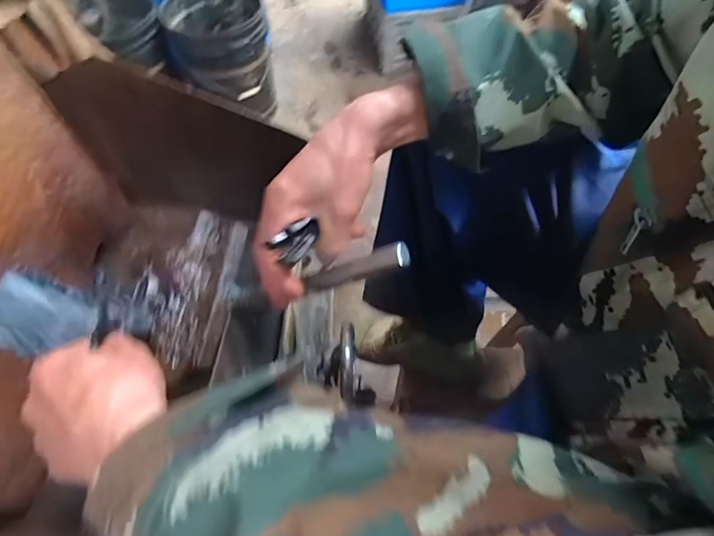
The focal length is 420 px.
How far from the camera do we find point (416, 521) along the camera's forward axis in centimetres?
19.2

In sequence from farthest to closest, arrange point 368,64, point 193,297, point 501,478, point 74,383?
point 368,64 → point 193,297 → point 74,383 → point 501,478

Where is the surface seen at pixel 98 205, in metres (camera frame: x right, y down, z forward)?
(-0.351, -0.085, 0.565)

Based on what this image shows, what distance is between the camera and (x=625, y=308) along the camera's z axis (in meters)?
0.286

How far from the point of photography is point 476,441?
226 millimetres

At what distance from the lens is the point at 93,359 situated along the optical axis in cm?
25.6

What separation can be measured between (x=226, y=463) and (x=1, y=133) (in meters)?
0.443

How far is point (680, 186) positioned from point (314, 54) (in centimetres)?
238.9

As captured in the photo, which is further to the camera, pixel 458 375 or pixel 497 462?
pixel 458 375

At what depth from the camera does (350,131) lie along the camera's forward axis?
305mm

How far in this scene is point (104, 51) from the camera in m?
0.632

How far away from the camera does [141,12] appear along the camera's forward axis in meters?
1.747

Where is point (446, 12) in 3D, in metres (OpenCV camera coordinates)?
(0.369, -1.051, 1.717)

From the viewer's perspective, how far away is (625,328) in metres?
0.284

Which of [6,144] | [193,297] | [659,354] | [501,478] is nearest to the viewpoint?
[501,478]

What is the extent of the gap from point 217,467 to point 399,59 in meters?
2.036

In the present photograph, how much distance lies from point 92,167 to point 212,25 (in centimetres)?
154.6

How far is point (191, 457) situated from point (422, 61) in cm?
28.9

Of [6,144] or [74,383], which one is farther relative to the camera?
[6,144]

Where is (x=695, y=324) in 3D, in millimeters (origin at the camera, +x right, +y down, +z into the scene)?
(168, 28, 206)

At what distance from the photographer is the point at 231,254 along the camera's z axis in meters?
0.403

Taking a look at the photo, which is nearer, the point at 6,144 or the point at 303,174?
the point at 303,174

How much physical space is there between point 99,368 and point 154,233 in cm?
43.2
